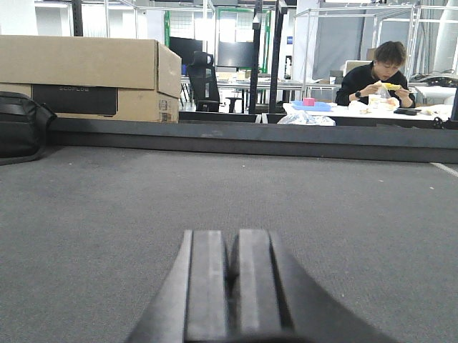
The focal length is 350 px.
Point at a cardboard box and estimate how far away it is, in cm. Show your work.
Position in the image: (91, 78)
Opposite edges: (87, 117), (91, 38)
Size in the image = sqrt((91 - 87)**2 + (117 - 38)**2) = 79 px
Actual size ~ 20.4 cm
Distance from the camera = focal length * actual size / size in the image = 350 * 20.4 / 79 = 90.4 cm
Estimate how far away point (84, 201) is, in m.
0.596
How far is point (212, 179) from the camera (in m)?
0.721
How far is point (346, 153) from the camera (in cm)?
89.4
